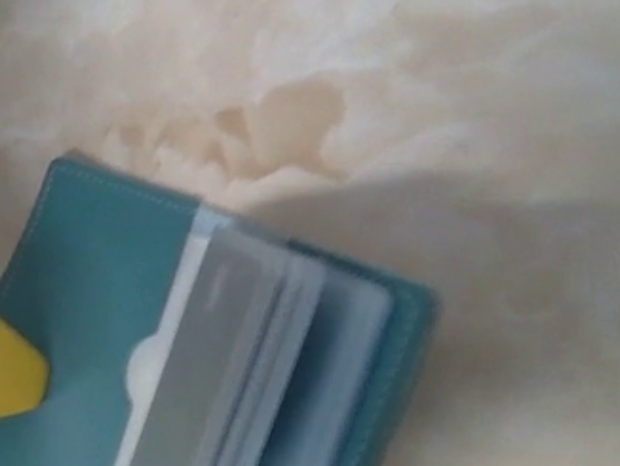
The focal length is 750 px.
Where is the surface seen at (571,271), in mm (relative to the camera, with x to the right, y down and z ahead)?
(56, 9, 168)

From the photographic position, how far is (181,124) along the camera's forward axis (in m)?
0.224

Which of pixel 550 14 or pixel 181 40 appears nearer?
pixel 550 14

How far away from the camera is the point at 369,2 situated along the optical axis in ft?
0.660

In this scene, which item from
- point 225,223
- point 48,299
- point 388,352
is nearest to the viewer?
point 388,352

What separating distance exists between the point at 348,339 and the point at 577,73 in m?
0.077

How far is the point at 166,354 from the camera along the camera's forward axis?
8.07 inches

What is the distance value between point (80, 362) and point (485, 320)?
0.396ft

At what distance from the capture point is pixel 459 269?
179 millimetres

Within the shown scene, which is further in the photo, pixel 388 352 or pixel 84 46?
pixel 84 46

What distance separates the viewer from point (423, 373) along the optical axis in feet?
0.584

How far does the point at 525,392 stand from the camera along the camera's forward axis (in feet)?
0.548

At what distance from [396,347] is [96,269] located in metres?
0.106

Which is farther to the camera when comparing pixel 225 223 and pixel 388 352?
pixel 225 223

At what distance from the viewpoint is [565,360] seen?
0.541 ft

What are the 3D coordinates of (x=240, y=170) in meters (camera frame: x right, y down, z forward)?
(-0.020, -0.017, 0.211)

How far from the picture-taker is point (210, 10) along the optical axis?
0.226 meters

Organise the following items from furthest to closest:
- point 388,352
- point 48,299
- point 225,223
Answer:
point 48,299 → point 225,223 → point 388,352

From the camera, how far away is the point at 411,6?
196mm

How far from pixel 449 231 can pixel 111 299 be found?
0.102m

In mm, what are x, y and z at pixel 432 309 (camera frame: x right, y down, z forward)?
(26, 17, 164)

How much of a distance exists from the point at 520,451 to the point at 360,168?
0.256 feet

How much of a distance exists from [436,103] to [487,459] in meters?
0.084
